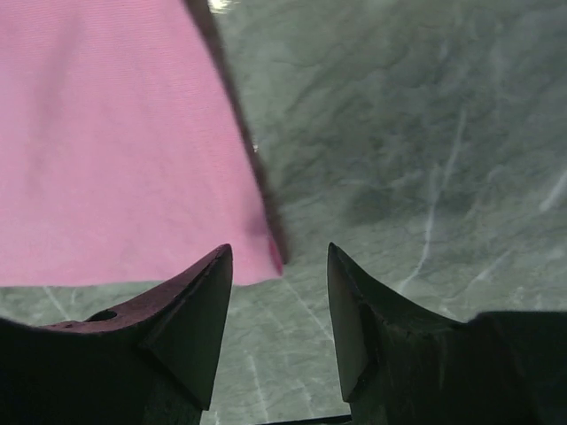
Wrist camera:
Input: I want to know how far the surface at (303, 401) is from the camera.
Output: 25.4 centimeters
Input: I want to know how far the surface at (363, 328) is from the camera.
Output: 7.3 centimeters
Input: I want to know how far the surface at (33, 14) is from the camera.
Output: 12.9 centimeters
Input: I want to know how far the surface at (92, 124) is from the camera.
Output: 15.1 centimeters
